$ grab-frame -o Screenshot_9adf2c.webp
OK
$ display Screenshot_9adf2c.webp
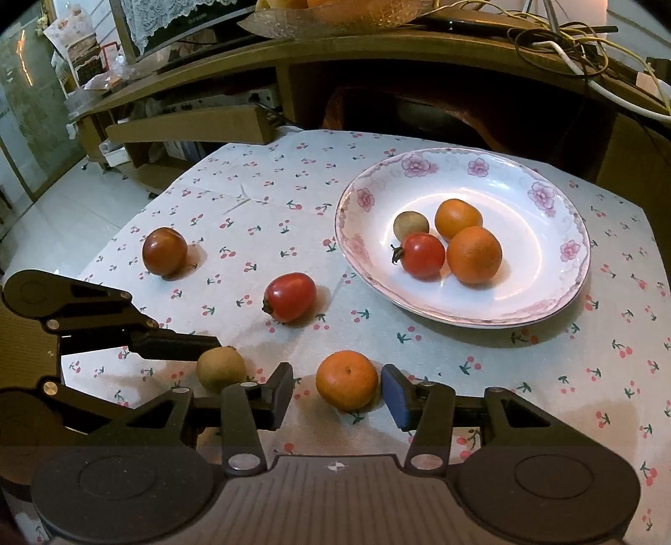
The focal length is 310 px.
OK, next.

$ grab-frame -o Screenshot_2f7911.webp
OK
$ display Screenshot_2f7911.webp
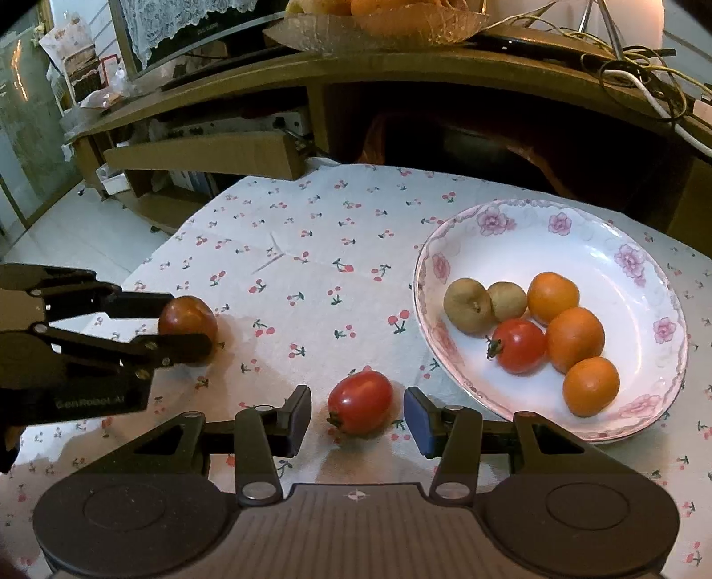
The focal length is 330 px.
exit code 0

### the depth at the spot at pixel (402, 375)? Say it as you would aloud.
Sixteen centimetres.

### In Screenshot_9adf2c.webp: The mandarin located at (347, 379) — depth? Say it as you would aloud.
Thirteen centimetres.

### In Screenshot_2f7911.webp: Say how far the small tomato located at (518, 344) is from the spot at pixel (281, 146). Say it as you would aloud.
Twenty-seven centimetres.

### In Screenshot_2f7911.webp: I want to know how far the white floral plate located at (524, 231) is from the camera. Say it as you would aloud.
Nineteen centimetres.

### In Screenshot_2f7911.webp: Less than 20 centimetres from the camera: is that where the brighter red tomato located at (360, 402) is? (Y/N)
Y.

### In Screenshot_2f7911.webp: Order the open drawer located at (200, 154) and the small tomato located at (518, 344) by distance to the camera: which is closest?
The small tomato.

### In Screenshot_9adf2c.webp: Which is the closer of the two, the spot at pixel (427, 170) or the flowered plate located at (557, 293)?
The flowered plate located at (557, 293).

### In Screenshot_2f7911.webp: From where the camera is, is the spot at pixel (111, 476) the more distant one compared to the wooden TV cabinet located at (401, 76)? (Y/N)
N.

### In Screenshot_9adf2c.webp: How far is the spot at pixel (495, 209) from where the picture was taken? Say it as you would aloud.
Nineteen centimetres.

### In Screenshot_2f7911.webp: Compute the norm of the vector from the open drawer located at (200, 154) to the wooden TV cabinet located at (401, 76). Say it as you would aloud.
Twenty-seven centimetres.

